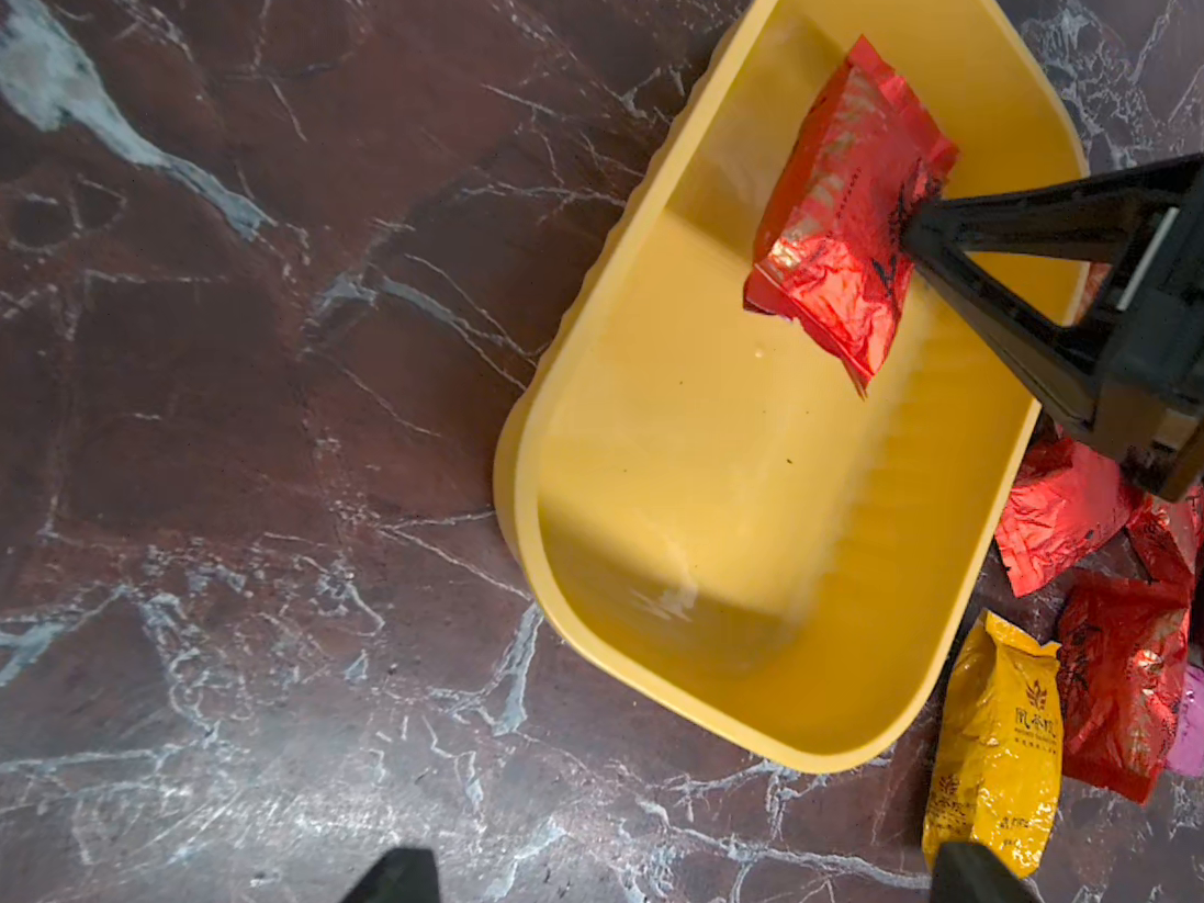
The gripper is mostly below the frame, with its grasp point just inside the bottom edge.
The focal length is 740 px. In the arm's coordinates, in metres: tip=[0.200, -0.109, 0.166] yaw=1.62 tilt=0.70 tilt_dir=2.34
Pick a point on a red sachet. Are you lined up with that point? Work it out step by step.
Red sachet: at (871, 160)
Where the gripper would land if lowered straight down: (409, 622)
Gap right in the picture ≈ 0.123 m
Gap up in the picture ≈ 0.133 m
Picture right, in the arm's axes = (cos(yaw), sin(yaw)) = (cos(1.62), sin(1.62)) = (-0.049, 0.999)
Picture up, in the arm's axes = (-sin(yaw), cos(yaw)) = (-0.999, -0.049)
Move = gap right * picture right + gap up * picture up = 0.123 * (-0.049, 0.999) + 0.133 * (-0.999, -0.049) = (-0.139, 0.116) m
Target = tip + move = (0.200, -0.109) + (-0.139, 0.116) = (0.061, 0.007) m
Distance to move = sqrt((-0.139)^2 + 0.116^2) = 0.181 m
Lined up (within 0.02 m)? 0.181 >= 0.02, so no
